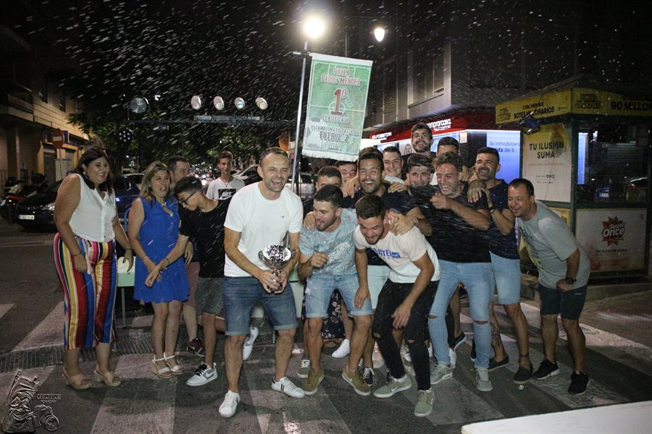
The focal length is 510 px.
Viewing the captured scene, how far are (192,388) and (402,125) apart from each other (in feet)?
68.0

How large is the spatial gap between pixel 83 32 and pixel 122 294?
23.2m

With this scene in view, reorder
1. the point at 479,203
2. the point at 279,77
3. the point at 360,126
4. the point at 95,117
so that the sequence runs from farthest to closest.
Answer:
the point at 279,77 → the point at 95,117 → the point at 360,126 → the point at 479,203

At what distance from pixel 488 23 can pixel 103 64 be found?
57.6 ft

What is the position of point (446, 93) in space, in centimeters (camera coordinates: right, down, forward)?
(429, -439, 1828)

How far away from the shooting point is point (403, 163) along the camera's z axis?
19.5ft

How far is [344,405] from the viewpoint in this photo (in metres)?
4.12

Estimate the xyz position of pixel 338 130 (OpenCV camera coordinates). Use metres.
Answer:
(0.13, -0.91, 5.40)

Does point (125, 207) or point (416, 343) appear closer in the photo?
point (416, 343)

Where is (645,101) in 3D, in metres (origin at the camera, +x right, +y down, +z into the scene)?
(4.72, -1.70, 7.59)

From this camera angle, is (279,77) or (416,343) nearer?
(416,343)

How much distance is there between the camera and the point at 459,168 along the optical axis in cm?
442

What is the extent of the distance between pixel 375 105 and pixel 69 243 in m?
23.6

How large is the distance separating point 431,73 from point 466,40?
2.55 m

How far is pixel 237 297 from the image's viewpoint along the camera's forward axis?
4.04 meters

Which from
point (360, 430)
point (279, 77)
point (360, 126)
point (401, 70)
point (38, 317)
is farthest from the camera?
point (279, 77)

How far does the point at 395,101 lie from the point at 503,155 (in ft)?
25.2

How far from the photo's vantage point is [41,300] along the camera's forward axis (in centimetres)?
749

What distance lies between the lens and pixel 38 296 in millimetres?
7723

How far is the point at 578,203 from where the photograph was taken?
299 inches

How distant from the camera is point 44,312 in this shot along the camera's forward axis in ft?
22.6

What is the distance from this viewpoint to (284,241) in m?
4.74

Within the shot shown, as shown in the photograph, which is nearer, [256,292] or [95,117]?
[256,292]
